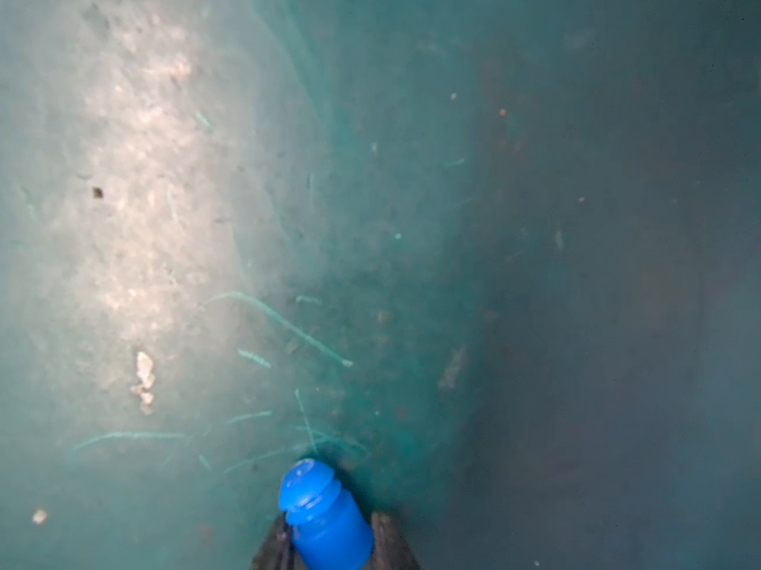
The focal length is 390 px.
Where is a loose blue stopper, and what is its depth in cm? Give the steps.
Location: (327, 537)
Opposite edges: (291, 538), (356, 503)
Size in pixels = sqrt((356 - 291)^2 + (538 - 503)^2) = 74 px
True size ≈ 1.6 cm
Distance = focal length * true size / size in pixels = 390 * 1.6 / 74 = 8.4 cm
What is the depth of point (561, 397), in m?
0.095
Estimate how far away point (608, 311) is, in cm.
9.2
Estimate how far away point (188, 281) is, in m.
0.089
